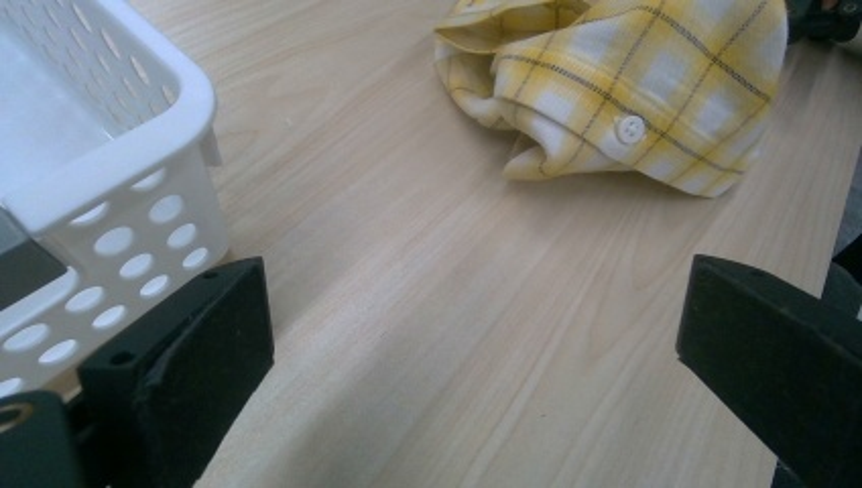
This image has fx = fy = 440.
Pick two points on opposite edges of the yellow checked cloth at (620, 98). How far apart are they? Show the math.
Real size ≈ 12.6 cm
Edge pixels: (454, 98), (771, 98)
Apparent size = 771 - 454 = 317 px
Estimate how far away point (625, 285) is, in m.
0.184
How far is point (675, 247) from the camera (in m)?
0.199
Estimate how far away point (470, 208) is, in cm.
19.0
